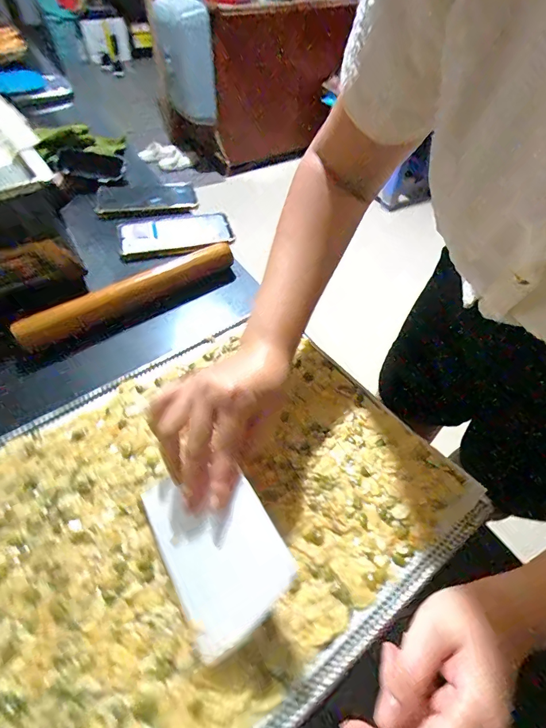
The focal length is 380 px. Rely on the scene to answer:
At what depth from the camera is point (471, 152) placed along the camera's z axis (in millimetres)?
241

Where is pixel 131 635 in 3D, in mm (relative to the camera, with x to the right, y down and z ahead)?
(-101, 193, 274)

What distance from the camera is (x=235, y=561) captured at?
26.5cm

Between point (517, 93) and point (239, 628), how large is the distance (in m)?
0.350

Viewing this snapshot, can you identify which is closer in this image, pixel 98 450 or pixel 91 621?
pixel 91 621

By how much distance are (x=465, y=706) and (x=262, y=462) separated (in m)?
0.211

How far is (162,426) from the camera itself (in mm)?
288

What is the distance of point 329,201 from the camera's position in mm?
369

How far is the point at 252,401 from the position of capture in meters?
0.293

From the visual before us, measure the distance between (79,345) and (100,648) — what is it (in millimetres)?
300

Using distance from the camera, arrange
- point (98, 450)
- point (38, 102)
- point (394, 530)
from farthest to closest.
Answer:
point (38, 102) > point (98, 450) > point (394, 530)

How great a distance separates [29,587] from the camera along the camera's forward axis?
0.290m

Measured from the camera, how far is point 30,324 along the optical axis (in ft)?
1.382

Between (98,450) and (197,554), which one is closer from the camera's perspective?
(197,554)

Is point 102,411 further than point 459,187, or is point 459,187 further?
point 102,411

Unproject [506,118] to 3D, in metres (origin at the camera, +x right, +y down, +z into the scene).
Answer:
(0.128, -0.135, 0.210)

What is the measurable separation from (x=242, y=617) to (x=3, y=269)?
439mm

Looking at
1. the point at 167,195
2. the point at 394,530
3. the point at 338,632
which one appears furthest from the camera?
the point at 167,195

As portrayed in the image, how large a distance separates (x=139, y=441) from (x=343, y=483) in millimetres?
196

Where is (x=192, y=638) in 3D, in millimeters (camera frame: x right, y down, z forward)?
(-57, 194, 271)

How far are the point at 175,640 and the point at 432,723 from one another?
0.554 ft

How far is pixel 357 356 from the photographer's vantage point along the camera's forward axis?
3.201 feet

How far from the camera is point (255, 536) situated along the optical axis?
269 millimetres
